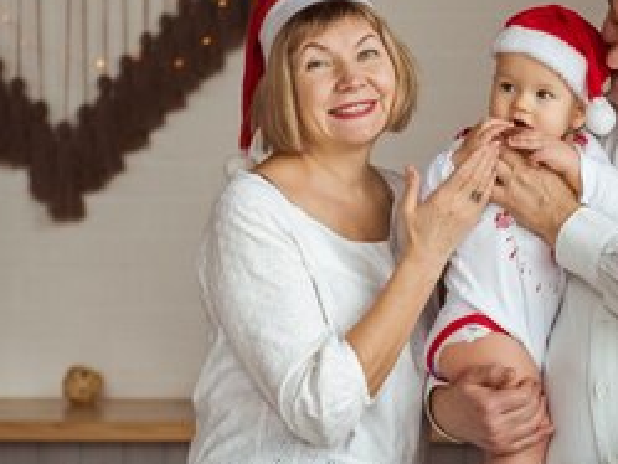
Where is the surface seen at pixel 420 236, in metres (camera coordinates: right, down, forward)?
(0.15, 0.01, 2.69)

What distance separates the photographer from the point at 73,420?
473cm

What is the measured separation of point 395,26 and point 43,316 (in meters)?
1.18

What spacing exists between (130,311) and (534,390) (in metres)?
2.54

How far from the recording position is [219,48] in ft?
16.7

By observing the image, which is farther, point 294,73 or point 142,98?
point 142,98

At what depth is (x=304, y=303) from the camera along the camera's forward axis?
2.68m

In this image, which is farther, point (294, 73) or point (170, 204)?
point (170, 204)

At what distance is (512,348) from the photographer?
107 inches

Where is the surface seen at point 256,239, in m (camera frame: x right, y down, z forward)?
(-0.07, 0.01, 2.70)

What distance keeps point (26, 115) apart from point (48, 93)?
0.27 ft

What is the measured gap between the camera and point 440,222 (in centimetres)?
269

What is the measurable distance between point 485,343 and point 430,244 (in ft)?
0.53

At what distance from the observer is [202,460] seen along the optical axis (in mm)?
2806

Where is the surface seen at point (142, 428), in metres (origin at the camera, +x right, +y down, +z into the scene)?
(-0.39, 0.46, 4.65)

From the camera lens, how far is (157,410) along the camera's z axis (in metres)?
4.92

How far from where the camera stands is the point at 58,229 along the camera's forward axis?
5154mm

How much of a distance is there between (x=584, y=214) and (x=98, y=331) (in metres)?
2.66

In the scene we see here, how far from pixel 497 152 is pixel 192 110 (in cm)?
241

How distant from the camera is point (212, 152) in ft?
16.7

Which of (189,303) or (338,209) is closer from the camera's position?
(338,209)
